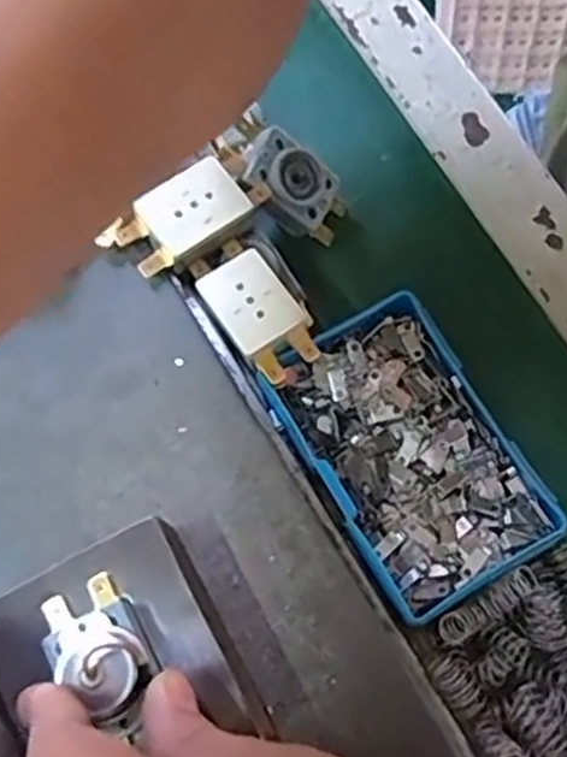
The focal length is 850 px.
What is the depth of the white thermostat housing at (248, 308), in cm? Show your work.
Opposite edges: (229, 258), (307, 361)
Real span ≈ 5.0 cm
Span in the image = sqrt((307 - 229)^2 + (361 - 258)^2) = 129 px
Depth = focal length * real span / span in the image = 850 * 5.0 / 129 = 32.9 cm
